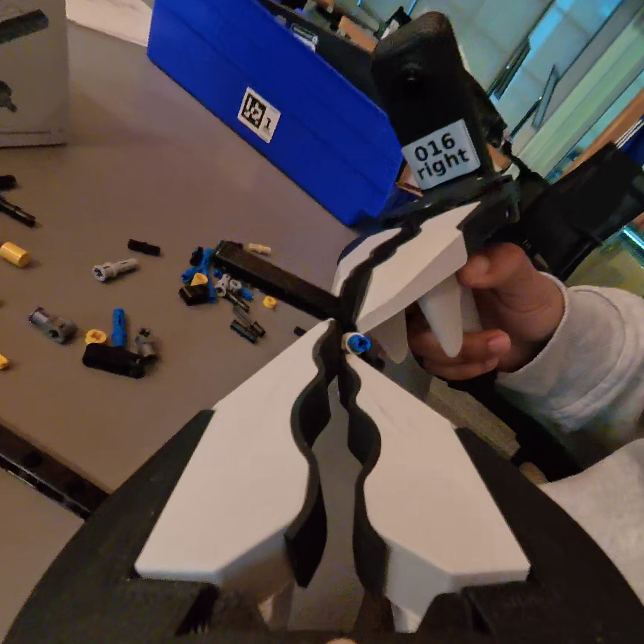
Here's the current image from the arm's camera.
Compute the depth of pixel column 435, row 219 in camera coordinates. Roughly 20.5 cm
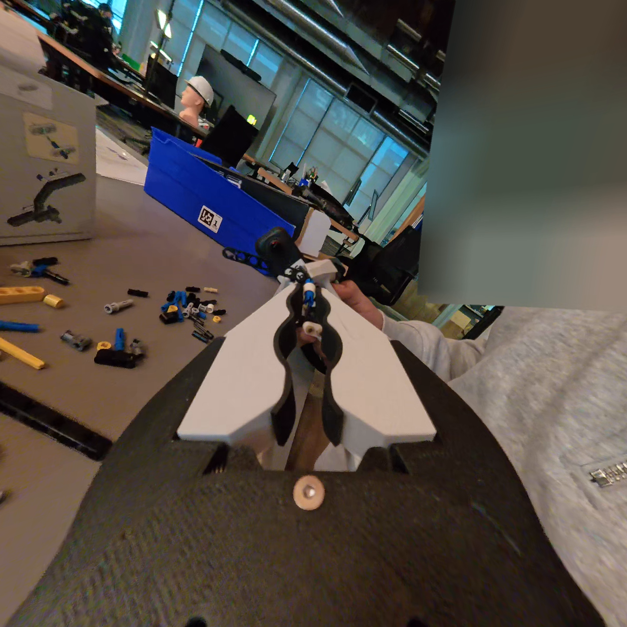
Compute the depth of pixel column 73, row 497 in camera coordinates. Roughly 12.1 cm
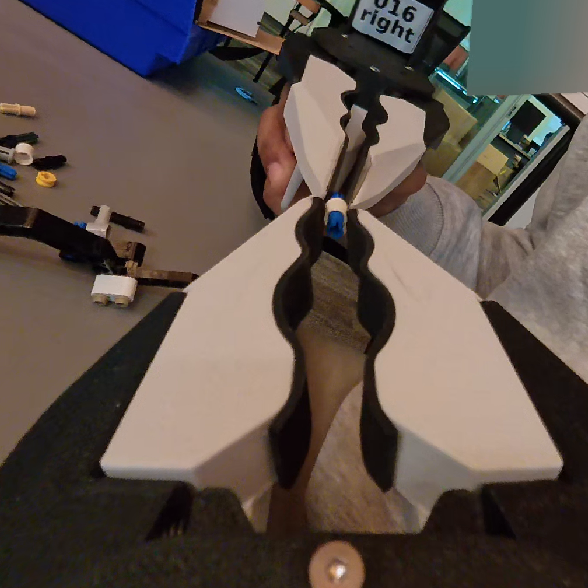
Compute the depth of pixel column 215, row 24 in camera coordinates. Roughly 40.7 cm
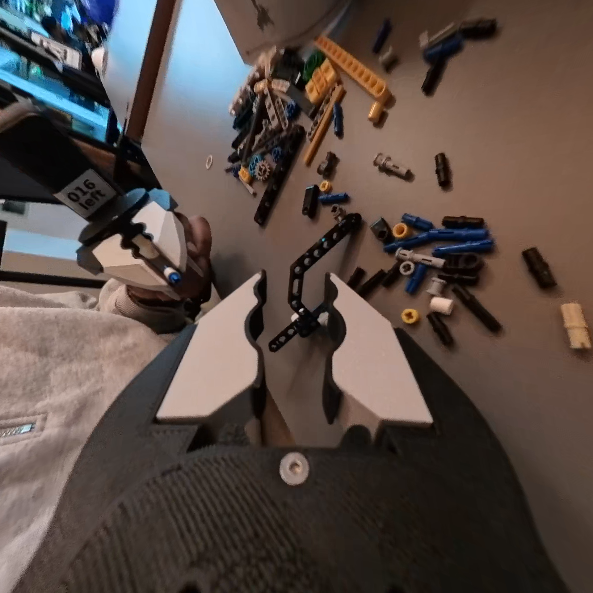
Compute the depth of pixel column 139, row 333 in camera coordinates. Roughly 29.5 cm
